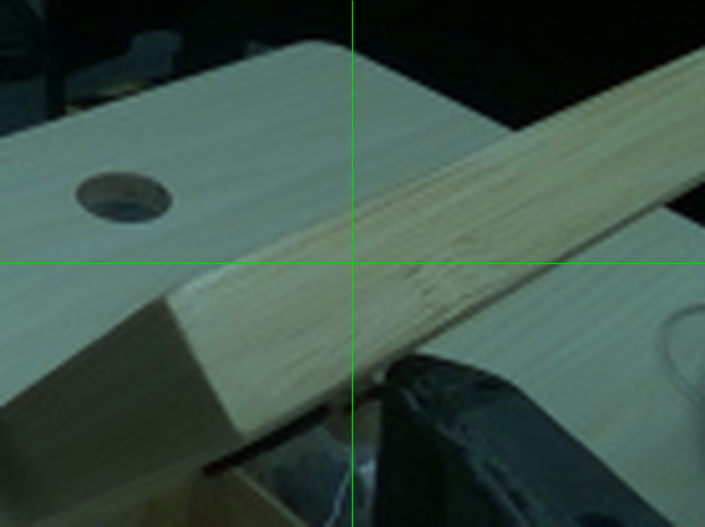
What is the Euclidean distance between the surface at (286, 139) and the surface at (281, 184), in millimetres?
51

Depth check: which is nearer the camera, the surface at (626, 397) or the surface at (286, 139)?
surface at (626, 397)

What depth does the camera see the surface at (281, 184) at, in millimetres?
620

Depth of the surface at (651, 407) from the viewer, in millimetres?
524

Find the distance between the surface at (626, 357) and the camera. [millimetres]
550

